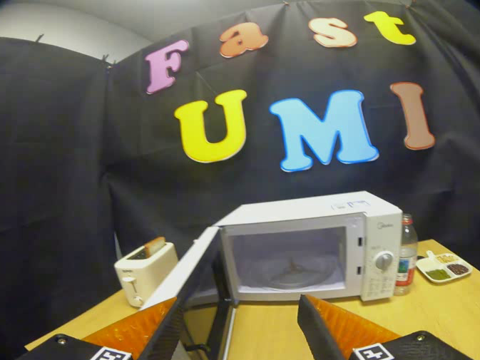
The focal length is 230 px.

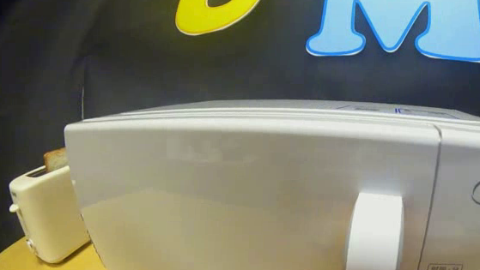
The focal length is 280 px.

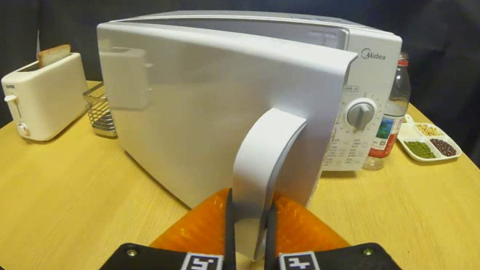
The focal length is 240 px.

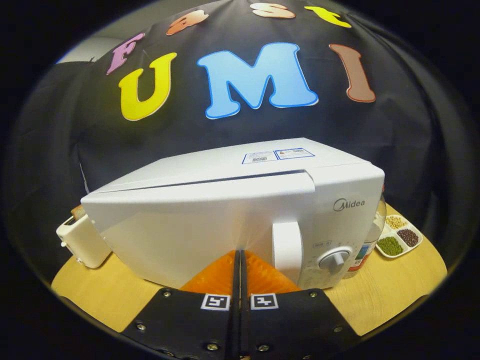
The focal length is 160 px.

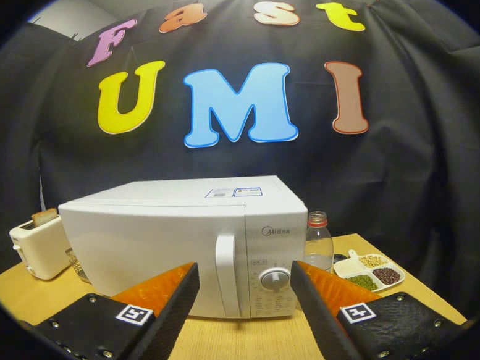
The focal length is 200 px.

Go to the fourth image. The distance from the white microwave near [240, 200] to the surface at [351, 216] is 9 centimeters.
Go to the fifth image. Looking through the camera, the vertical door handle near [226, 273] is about 19 centimeters away.
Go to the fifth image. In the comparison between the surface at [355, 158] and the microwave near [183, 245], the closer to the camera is the microwave near [183, 245].
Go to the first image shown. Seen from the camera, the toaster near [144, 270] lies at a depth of 50 centimeters.
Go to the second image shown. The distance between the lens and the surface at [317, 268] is 12 centimeters.
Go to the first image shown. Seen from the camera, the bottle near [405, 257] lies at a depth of 38 centimeters.
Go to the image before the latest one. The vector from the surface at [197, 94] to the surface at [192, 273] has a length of 54 centimeters.
